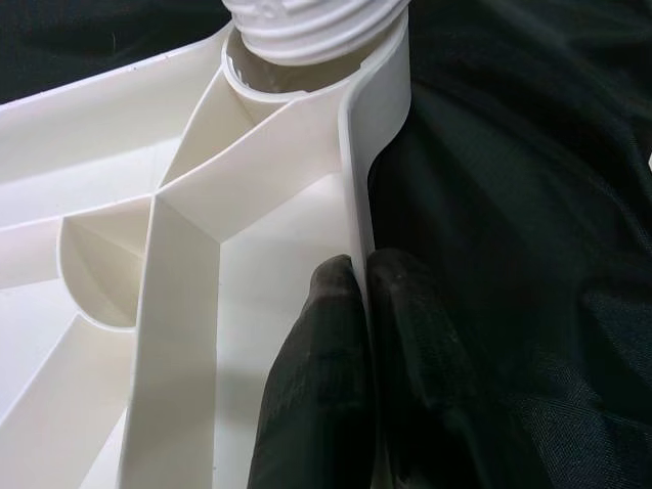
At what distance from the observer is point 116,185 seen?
17.5 centimetres

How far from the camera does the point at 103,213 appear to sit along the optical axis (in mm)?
135

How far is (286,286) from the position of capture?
0.420 ft

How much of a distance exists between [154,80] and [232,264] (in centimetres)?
6.2

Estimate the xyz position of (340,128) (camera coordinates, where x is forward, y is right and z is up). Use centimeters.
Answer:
(10.3, 0.4, 2.9)

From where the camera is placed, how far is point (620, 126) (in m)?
0.114

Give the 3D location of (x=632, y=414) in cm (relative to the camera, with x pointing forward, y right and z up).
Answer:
(8.5, 6.3, -3.5)

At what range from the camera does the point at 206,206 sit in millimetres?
134

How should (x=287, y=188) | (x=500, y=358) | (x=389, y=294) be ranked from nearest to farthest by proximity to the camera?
(x=389, y=294) → (x=500, y=358) → (x=287, y=188)

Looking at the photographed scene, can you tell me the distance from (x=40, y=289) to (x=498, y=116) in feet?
0.587

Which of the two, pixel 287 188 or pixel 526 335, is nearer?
pixel 526 335

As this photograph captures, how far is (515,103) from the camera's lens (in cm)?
11.9

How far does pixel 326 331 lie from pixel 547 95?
0.100m

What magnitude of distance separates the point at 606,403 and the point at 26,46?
25.1 cm

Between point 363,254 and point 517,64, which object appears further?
point 517,64

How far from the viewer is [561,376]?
0.298 ft

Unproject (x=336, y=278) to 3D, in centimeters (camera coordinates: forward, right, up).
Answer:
(7.3, 0.2, -0.6)

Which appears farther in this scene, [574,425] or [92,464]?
[92,464]

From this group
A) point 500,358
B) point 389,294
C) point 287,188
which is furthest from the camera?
point 287,188

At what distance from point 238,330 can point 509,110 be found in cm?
10.3

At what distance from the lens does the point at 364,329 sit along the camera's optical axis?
6.6cm

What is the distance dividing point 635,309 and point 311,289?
0.074 m

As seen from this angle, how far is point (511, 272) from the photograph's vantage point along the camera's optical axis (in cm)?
10.3
